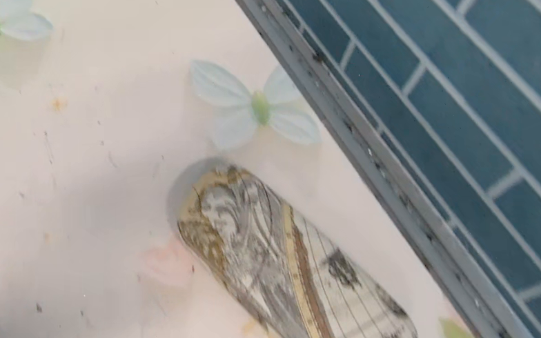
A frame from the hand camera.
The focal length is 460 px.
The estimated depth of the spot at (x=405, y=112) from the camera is 41 cm.
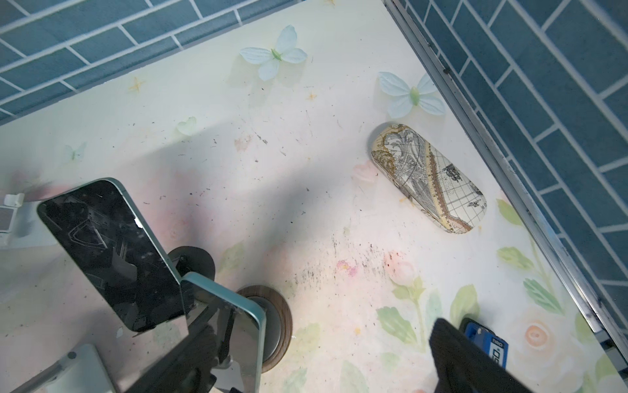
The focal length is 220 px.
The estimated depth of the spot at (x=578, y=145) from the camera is 26 cm.
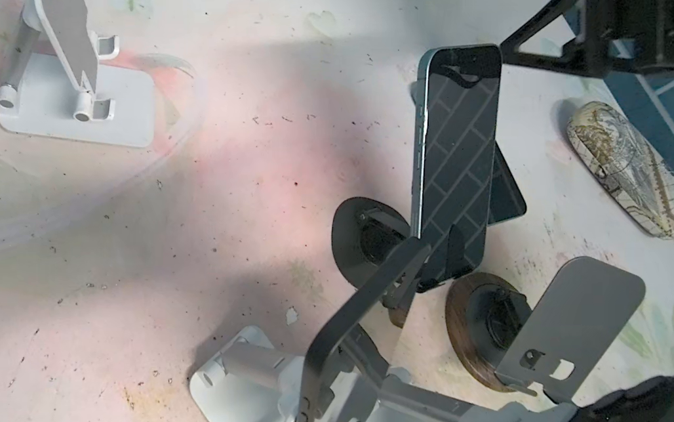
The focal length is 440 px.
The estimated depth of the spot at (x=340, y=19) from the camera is 50 cm.
